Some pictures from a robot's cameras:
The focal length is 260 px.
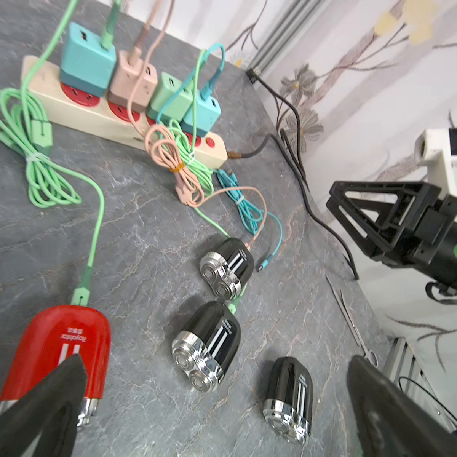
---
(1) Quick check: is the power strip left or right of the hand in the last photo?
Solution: left
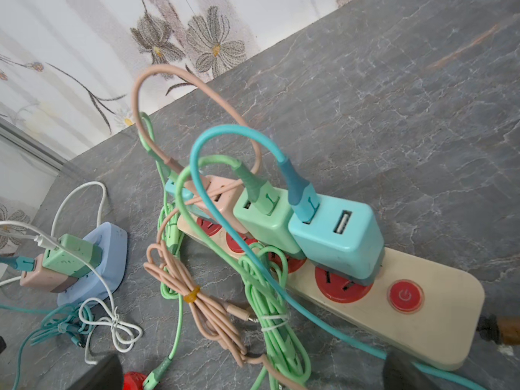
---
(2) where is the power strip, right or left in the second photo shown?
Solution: right
